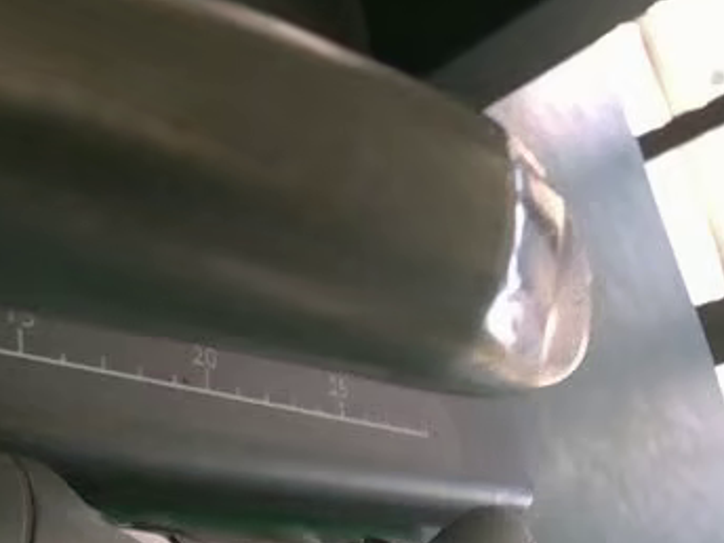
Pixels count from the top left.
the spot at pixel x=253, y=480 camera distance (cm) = 19
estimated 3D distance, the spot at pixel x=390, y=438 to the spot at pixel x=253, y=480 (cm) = 5
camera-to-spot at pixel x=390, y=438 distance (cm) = 23
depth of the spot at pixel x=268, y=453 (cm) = 19
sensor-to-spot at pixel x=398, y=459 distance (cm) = 23
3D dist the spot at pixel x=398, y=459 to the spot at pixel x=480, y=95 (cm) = 13
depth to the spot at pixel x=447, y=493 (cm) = 24
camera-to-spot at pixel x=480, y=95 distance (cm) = 30
